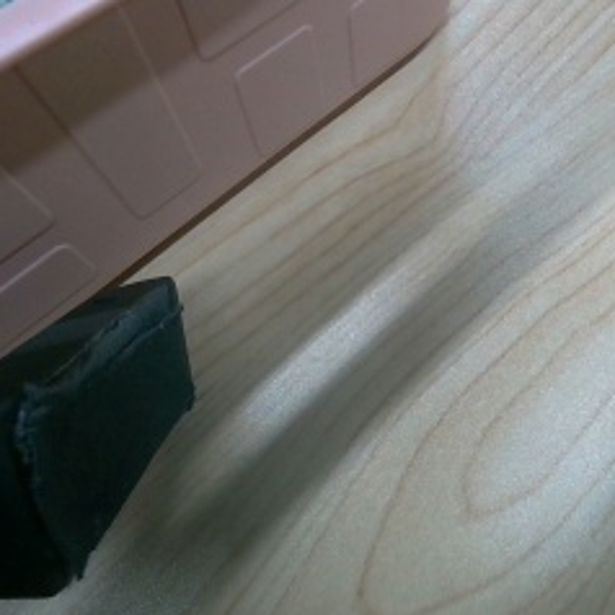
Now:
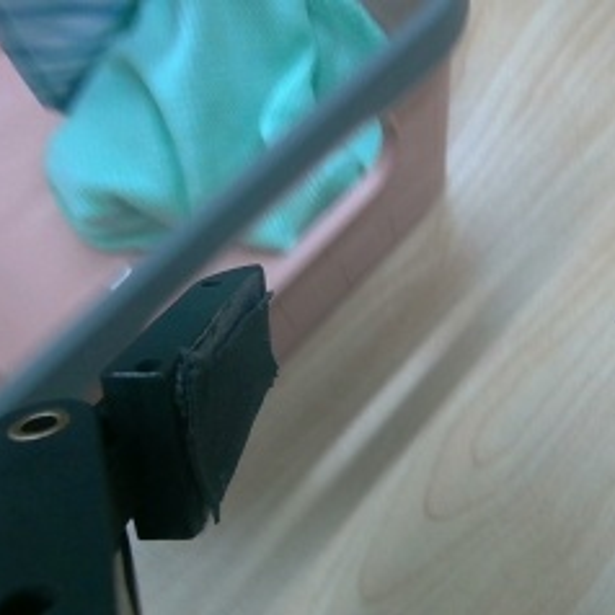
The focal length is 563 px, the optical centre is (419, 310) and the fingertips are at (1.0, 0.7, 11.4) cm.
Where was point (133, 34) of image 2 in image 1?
out of view
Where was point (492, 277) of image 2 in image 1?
[520, 170]
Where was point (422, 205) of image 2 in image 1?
[408, 43]
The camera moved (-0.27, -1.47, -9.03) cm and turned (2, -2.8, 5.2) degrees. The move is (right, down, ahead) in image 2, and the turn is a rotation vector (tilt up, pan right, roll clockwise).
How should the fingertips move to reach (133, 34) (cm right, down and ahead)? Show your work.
Same point in image 1: out of view, so can't triangulate
Depth by eye ≈ 19.0 cm
Right of the camera ≈ -9.8 cm
Down from the camera ≈ -9.4 cm
Offset = (right, down, depth) - fingertips = (-9.8, -9.4, 19.0) - (1.0, 0.7, 11.4) = (-10.8, -10.1, 7.6) cm
If I closed now, would that point be between the fingertips? no
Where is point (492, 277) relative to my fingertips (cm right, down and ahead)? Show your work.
Same point in image 1: (520, 170)
Lens distortion: small
Corrected for the turn = (520, 170) rotated by (-2, 2.8, -5.2) degrees = (535, 180)
Disparity in y = 180 - 277 = -97 px
Pixels from centre = 180 - 310 = -130 px
Depth = (focal length * move down - pixels from centre * move ahead) / disparity = (563 * (-1.47) - (-130) * (-9.03)) / (-97) = (-827.61 - 1173.9) / (-97) = -2001.51 / (-97) = 20.6 cm
Right of the camera = (x - centre x) * depth / focal length = (492 - 419) * 20.6 / 563 = 2.7 cm
Down from the camera = (y - centre y) * depth / focal length = (277 - 310) * 20.6 / 563 = -1.2 cm
Offset = (right, down, depth) - fingertips = (2.7, -1.2, 20.6) - (1.0, 0.7, 11.4) = (1.7, -1.9, 9.2) cm
If I closed now, would that point be between the fingertips? no
